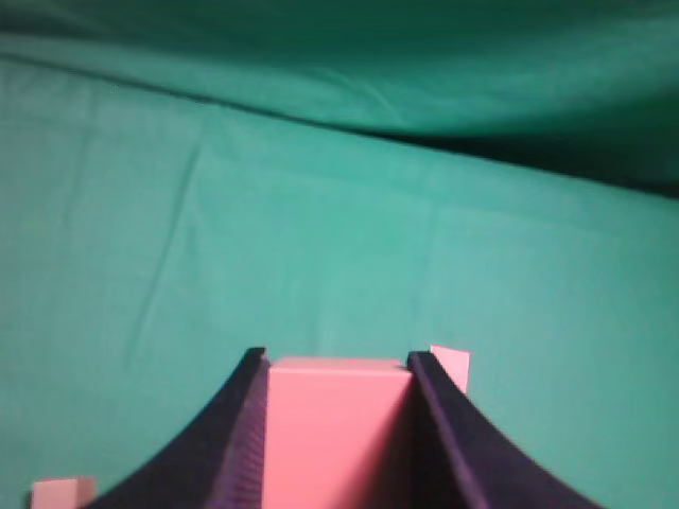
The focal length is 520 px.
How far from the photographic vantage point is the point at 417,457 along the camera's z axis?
0.099 metres

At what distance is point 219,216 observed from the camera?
454 mm

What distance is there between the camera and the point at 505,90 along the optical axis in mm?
420

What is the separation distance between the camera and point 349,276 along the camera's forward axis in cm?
43.3

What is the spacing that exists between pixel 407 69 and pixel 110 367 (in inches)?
13.22

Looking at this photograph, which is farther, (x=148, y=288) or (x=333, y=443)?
(x=148, y=288)

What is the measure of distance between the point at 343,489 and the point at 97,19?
503 millimetres

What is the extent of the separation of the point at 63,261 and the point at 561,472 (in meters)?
0.428

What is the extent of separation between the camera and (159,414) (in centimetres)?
39.6

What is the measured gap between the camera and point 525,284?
1.416 feet

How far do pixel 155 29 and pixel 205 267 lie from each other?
0.723 ft

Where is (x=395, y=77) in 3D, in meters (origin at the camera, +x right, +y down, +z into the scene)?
(0.045, -0.133, 0.442)

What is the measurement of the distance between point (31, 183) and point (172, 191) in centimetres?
12.7

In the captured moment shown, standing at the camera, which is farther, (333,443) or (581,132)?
(581,132)

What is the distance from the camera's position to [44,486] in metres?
0.352

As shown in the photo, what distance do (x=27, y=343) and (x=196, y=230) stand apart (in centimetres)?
15.8

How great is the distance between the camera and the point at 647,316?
42.5cm

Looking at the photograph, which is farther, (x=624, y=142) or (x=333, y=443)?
(x=624, y=142)

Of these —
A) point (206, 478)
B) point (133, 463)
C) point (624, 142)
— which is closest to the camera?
point (206, 478)

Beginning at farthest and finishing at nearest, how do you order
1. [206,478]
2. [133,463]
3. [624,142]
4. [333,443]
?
[624,142] > [133,463] > [333,443] > [206,478]

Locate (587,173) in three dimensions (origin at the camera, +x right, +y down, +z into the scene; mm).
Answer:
(219, -56, 468)

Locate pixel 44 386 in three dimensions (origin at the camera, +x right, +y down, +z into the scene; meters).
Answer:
(-0.230, 0.117, 0.405)

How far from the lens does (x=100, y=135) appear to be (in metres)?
0.484
